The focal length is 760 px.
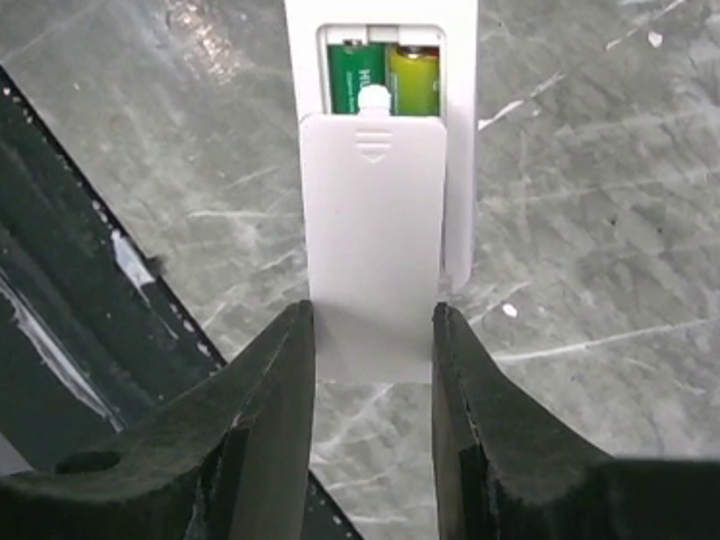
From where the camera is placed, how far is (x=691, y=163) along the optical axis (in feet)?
1.129

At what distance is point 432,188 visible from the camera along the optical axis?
0.137 meters

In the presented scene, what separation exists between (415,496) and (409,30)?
322 mm

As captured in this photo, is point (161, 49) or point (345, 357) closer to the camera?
point (345, 357)

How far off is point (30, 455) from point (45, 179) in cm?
14.8

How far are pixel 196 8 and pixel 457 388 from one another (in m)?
0.285

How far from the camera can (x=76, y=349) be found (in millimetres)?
389

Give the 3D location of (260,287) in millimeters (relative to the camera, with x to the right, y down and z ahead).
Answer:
(-48, 8, 377)

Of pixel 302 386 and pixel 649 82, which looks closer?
pixel 302 386

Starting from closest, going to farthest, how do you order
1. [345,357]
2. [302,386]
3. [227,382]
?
[227,382] < [302,386] < [345,357]

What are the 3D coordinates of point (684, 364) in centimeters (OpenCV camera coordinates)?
(16.3, 4.8, 37.7)

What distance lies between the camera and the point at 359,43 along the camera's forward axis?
5.25 inches

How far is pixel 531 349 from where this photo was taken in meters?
0.379

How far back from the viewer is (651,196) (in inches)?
13.78

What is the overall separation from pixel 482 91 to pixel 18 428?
0.950ft

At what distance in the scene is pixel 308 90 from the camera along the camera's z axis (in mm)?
136

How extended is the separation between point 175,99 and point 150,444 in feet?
0.955

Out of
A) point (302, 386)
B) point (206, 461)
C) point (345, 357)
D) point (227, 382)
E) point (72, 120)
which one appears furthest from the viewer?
point (72, 120)

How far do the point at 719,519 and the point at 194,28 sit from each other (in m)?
0.341

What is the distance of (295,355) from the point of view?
0.117m

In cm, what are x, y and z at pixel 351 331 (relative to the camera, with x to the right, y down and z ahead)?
(-0.2, 1.2, 15.7)

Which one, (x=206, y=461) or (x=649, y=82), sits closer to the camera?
(x=206, y=461)

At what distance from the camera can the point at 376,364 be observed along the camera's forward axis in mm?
162
